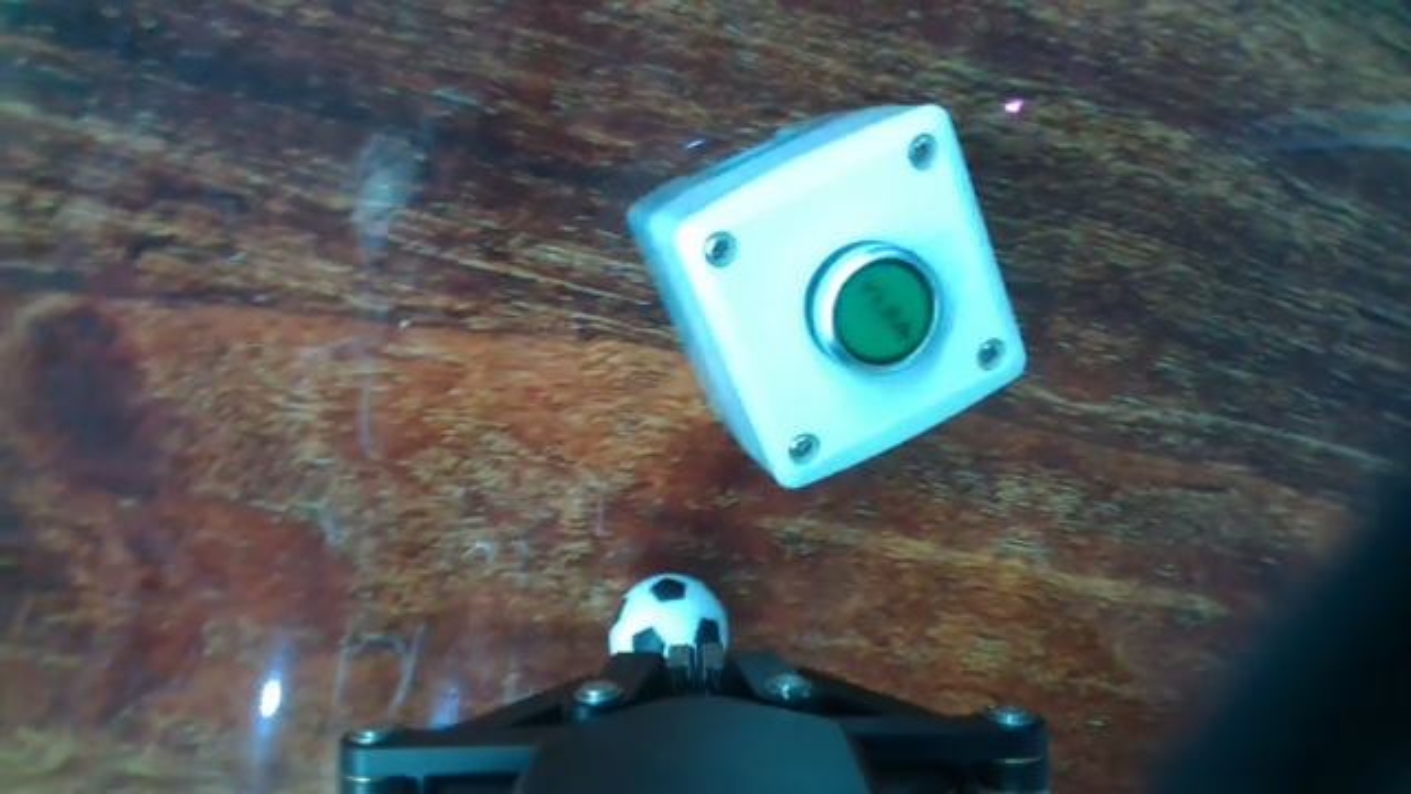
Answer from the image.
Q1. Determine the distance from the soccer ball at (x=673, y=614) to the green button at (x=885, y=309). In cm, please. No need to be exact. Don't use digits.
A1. Twelve centimetres

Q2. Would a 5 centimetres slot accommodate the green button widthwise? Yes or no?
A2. Yes

